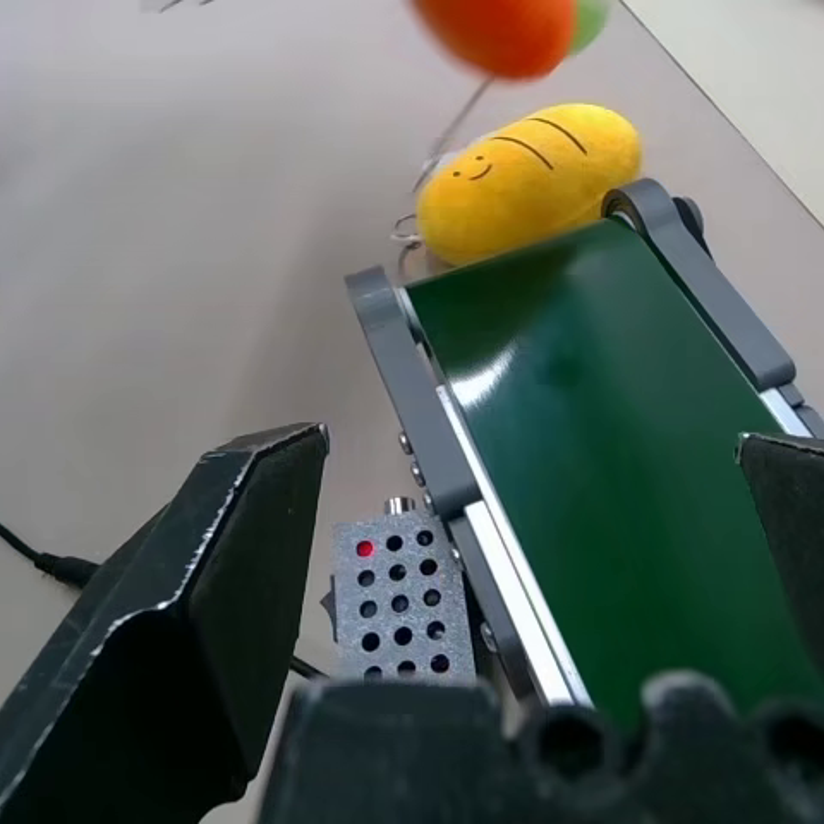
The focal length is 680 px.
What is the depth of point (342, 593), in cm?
20.3
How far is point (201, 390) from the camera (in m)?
0.279
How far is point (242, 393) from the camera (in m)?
0.277
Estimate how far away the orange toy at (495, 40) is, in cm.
20.7
